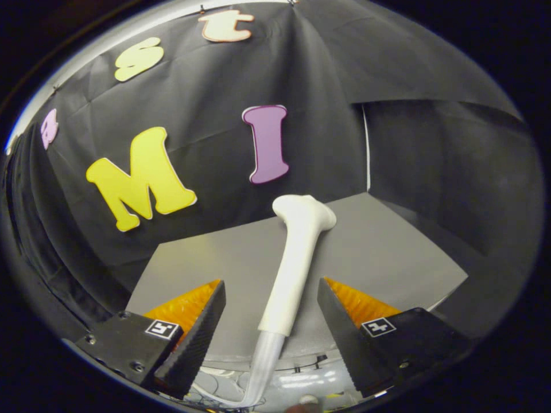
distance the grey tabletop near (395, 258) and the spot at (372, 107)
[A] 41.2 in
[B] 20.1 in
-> [B] 20.1 in
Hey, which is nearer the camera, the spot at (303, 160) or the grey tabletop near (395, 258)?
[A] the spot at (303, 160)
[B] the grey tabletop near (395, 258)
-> [B] the grey tabletop near (395, 258)
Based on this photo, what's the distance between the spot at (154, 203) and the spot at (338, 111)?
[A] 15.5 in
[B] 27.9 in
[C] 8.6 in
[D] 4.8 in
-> [B] 27.9 in
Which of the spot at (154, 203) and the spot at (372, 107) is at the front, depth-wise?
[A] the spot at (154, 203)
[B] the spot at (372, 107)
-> [B] the spot at (372, 107)
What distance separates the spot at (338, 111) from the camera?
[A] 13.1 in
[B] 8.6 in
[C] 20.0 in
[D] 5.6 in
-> [C] 20.0 in
